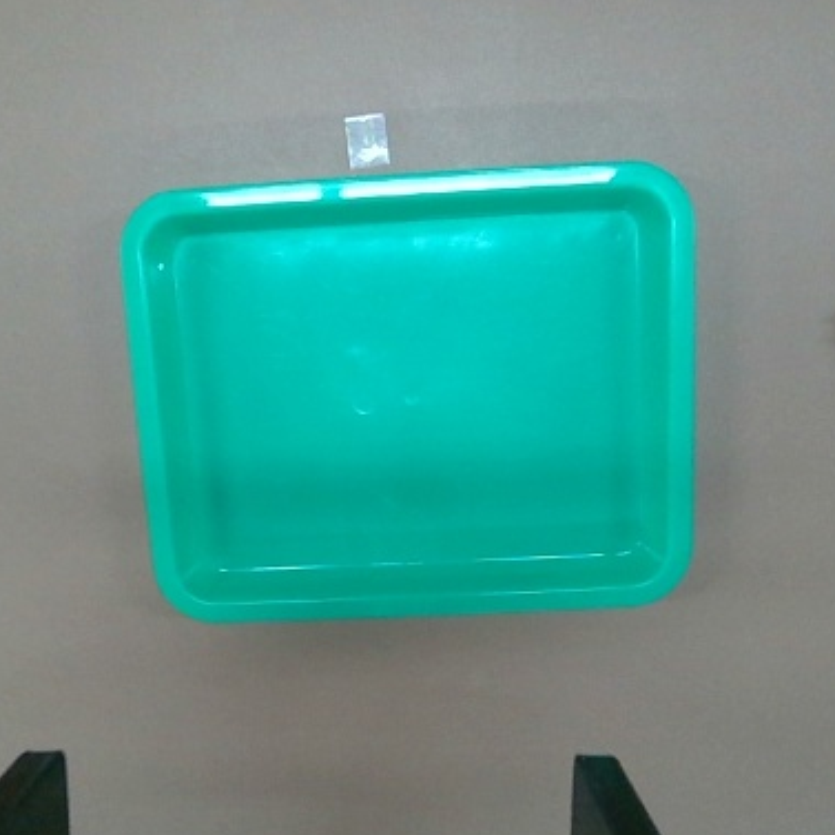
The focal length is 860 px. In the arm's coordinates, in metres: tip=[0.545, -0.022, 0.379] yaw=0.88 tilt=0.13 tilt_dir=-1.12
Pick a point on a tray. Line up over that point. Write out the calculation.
Tray: pixel (417, 384)
Spot straight below the gripper: (392, 424)
Gap right in the picture ≈ 0.016 m
Gap up in the picture ≈ 0.025 m
Picture right, in the arm's axes = (cos(yaw), sin(yaw)) = (cos(0.88), sin(0.88)) = (0.637, 0.771)
Picture up, in the arm's axes = (-sin(yaw), cos(yaw)) = (-0.771, 0.637)
Move = gap right × picture right + gap up × picture up = 0.016 × (0.637, 0.771) + 0.025 × (-0.771, 0.637) = (-0.009, 0.028) m
Goal = tip + move = (0.545, -0.022) + (-0.009, 0.028) = (0.536, 0.006) m
Distance to move = √((-0.009)² + 0.028²) = 0.029 m
Already lined up (within 0.02 m)? 0.029 ≥ 0.02, so no
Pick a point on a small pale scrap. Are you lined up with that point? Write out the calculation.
Small pale scrap: pixel (366, 140)
Spot straight below the gripper: (392, 424)
Gap right in the picture ≈ -0.012 m
Gap up in the picture ≈ 0.170 m
Picture right, in the arm's axes = (cos(yaw), sin(yaw)) = (cos(0.88), sin(0.88)) = (0.637, 0.771)
Picture up, in the arm's axes = (-sin(yaw), cos(yaw)) = (-0.771, 0.637)
Move = gap right × picture right + gap up × picture up = -0.012 × (0.637, 0.771) + 0.170 × (-0.771, 0.637) = (-0.139, 0.099) m
Goal = tip + move = (0.545, -0.022) + (-0.139, 0.099) = (0.406, 0.077) m
Distance to move = √((-0.139)² + 0.099²) = 0.171 m
Lined up (within 0.02 m)? 0.171 ≥ 0.02, so no
